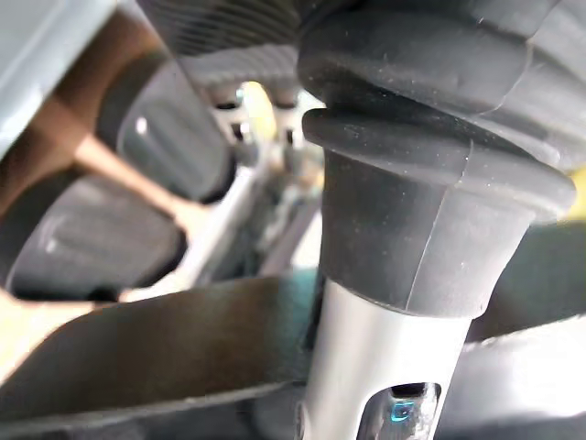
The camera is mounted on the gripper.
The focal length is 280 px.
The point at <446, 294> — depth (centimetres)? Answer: 6.9
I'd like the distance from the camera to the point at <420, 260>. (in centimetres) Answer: 6.6
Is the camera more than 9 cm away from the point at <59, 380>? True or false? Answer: True.
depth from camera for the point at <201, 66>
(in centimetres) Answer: 10.2
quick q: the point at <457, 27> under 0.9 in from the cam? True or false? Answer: False.
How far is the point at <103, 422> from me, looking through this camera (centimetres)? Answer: 12.5
